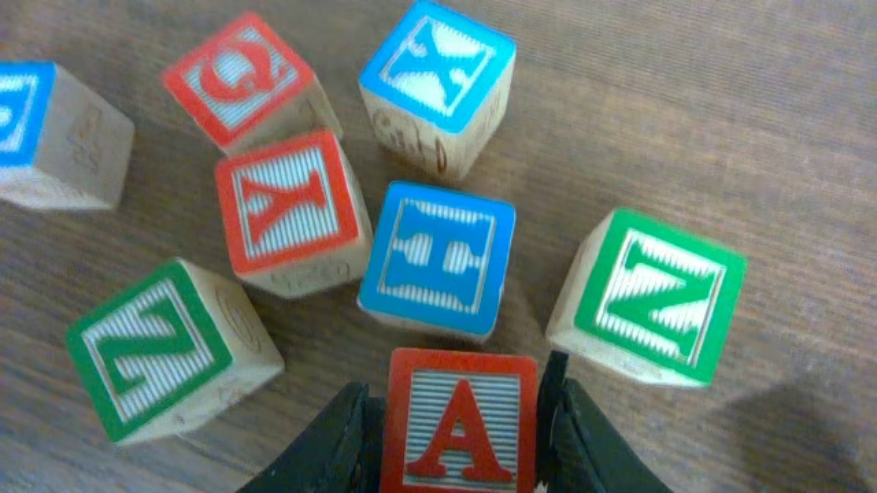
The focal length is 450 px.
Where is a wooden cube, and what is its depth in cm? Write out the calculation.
Position in the image: (241, 82)
Edges: (213, 139), (304, 60)
Size in the image = √((304 - 213)² + (139 - 60)²) = 121 px
Real size ≈ 3.0 cm
Distance from the camera = focal length × real size / size in the image = 450 × 3.0 / 121 = 11.2 cm
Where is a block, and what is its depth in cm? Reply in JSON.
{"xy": [171, 349], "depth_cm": 9.5}
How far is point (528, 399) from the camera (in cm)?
8.4
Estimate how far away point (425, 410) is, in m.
0.08
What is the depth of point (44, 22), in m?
0.16
